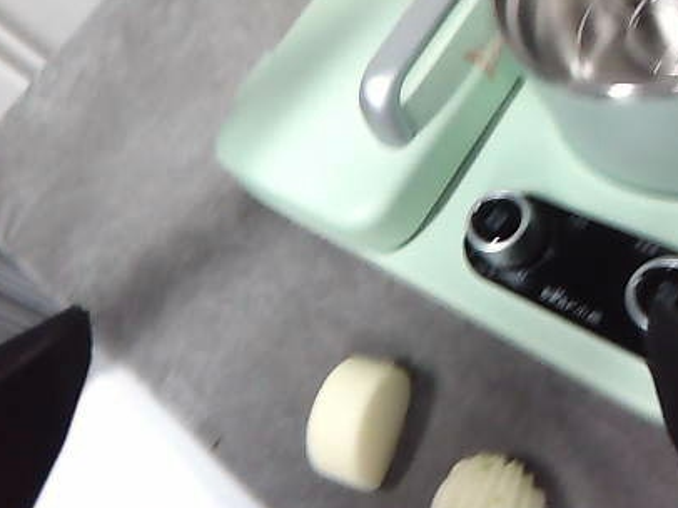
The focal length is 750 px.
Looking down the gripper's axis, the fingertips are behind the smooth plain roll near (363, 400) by 205 millimeters.
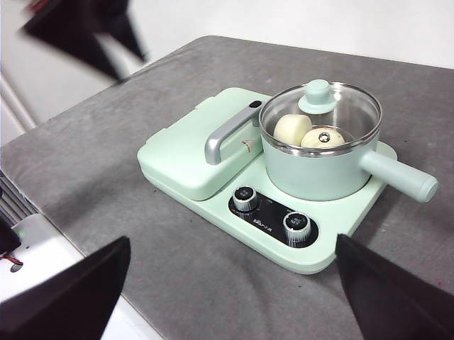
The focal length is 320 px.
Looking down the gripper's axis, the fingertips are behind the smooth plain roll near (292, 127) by 337 millimeters.
